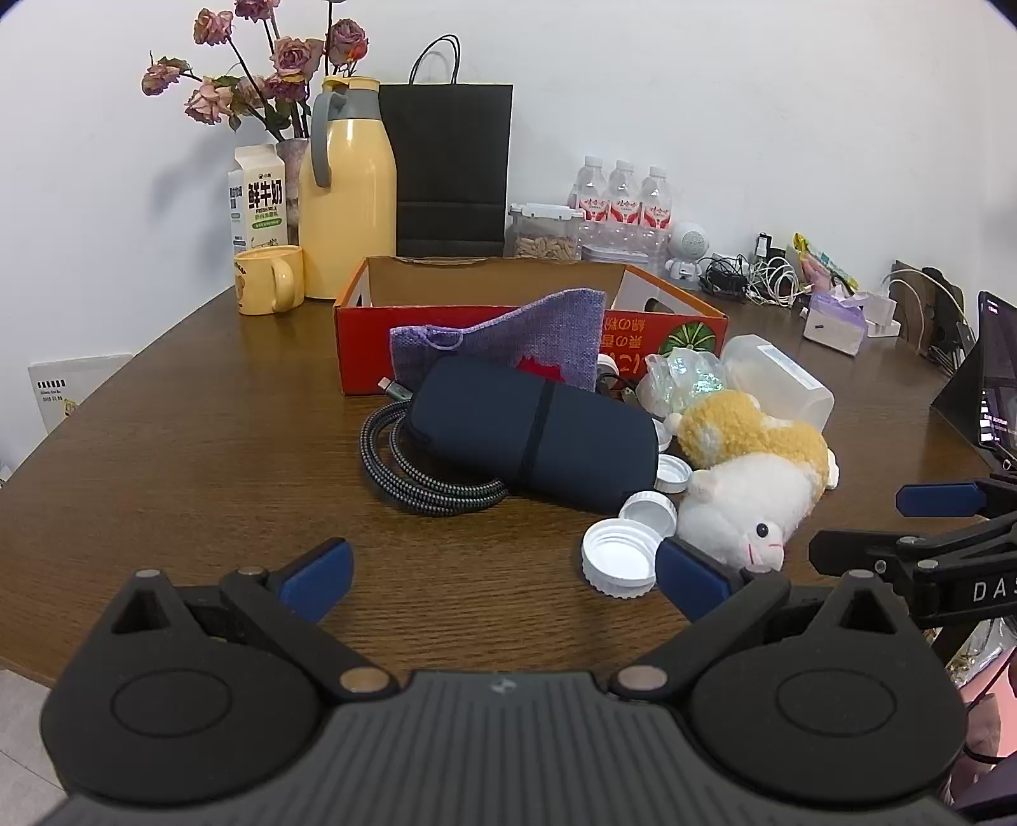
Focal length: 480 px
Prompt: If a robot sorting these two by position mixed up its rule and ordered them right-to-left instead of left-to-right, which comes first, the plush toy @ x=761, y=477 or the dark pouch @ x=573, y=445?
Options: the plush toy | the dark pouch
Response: the plush toy

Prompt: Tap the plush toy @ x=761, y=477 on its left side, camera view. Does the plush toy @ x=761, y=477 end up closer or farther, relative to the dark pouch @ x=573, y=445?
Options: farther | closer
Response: farther

